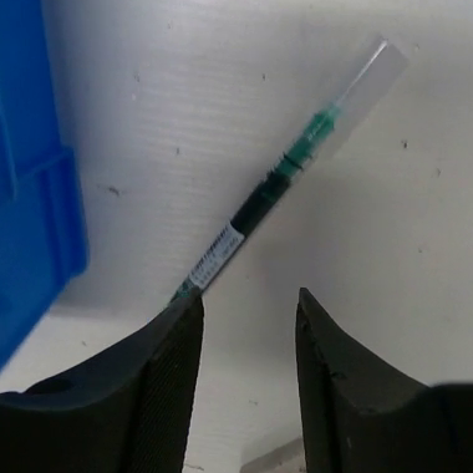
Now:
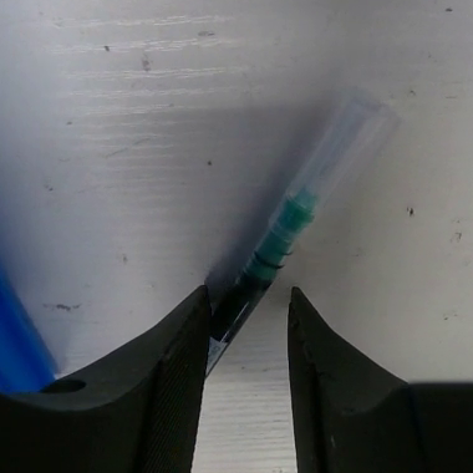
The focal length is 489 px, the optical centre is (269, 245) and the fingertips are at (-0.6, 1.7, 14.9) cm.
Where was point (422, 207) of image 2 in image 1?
[414, 142]
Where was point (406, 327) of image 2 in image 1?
[388, 257]
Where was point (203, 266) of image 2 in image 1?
[239, 167]
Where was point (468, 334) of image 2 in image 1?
[436, 271]
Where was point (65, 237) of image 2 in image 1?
[136, 124]
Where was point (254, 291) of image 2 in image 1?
[278, 186]
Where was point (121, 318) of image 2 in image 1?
[159, 208]
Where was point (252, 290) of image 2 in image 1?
[276, 186]
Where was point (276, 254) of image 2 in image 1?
[302, 155]
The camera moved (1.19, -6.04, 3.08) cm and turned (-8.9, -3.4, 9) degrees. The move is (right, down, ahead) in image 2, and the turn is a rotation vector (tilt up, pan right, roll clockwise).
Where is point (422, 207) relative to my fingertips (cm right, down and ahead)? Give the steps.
Match in image 1: (414, 142)
Lens distortion: small
Corrected for the turn = (414, 142) rotated by (8.9, 3.4, -9) degrees = (429, 31)
Shift in y = 31 − 207 = -176 px
Pixels from centre = 31 − 245 = -214 px
Depth = (focal length × move down − pixels from centre × move ahead) / shift = (489 × (-6.04) − (-214) × 3.08) / (-176) = (-2953.56 − (-659.12)) / (-176) = -2294.44 / (-176) = 13.0 cm
Right of the camera = (x − centre x) × depth / focal length = (422 − 269) × 13.0 / 489 = 4.1 cm
Down from the camera = (y − centre y) × depth / focal length = (207 − 245) × 13.0 / 489 = -1.0 cm
Offset = (right, down, depth) − fingertips = (4.1, -1.0, 13.0) − (-0.6, 1.7, 14.9) = (4.7, -2.7, -1.9) cm
Between the fingers? no
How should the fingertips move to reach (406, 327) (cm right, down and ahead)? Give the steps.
Match in image 1: (388, 257)
Lens distortion: small
Corrected for the turn = (388, 257) rotated by (8.9, 3.4, -9) degrees = (415, 159)
Shift in y = 159 − 327 = -168 px
Pixels from centre = 159 − 245 = -86 px
Depth = (focal length × move down − pixels from centre × move ahead) / shift = (489 × (-6.04) − (-86) × 3.08) / (-168) = (-2953.56 − (-264.88)) / (-168) = -2688.68 / (-168) = 16.0 cm
Right of the camera = (x − centre x) × depth / focal length = (406 − 269) × 16.0 / 489 = 4.5 cm
Down from the camera = (y − centre y) × depth / focal length = (327 − 245) × 16.0 / 489 = 2.7 cm
Offset = (right, down, depth) − fingertips = (4.5, 2.7, 16.0) − (-0.6, 1.7, 14.9) = (5.1, 1.0, 1.1) cm
Between the fingers? no
